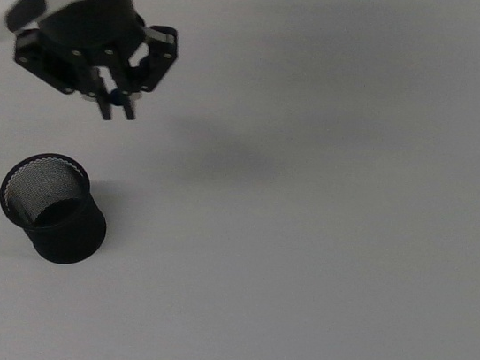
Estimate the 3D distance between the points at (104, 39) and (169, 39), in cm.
6.6
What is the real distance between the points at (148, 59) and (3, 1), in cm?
17.0
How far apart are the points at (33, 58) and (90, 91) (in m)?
0.056
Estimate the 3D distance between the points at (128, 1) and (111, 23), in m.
0.024
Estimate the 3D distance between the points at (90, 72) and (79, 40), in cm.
7.4
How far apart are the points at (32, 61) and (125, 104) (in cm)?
8.9
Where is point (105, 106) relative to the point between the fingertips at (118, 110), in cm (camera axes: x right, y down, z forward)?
-0.7, -0.1, -1.6
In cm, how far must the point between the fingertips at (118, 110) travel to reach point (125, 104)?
2.8
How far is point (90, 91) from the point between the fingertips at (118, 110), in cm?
4.9
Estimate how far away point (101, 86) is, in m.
0.693
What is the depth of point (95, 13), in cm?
56.8
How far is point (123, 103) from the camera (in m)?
0.698
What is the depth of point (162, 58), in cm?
64.7
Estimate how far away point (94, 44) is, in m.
0.592
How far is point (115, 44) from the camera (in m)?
0.630
